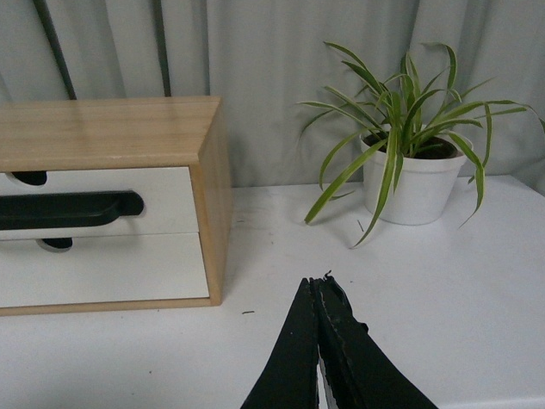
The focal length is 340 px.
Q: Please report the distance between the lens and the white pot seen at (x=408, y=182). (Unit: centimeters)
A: 53.9 cm
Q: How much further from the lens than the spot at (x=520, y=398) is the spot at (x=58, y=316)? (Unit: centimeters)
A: 9.7 cm
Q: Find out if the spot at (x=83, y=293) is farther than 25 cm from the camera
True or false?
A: true
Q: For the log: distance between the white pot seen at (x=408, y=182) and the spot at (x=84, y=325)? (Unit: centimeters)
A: 49.8 cm
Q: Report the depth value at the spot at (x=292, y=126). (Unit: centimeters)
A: 65.4 cm
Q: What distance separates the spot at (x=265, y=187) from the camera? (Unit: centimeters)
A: 73.1 cm
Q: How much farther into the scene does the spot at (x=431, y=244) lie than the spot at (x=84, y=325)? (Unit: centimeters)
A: 12.5 cm
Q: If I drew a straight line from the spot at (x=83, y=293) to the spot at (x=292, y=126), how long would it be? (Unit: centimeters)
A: 44.3 cm
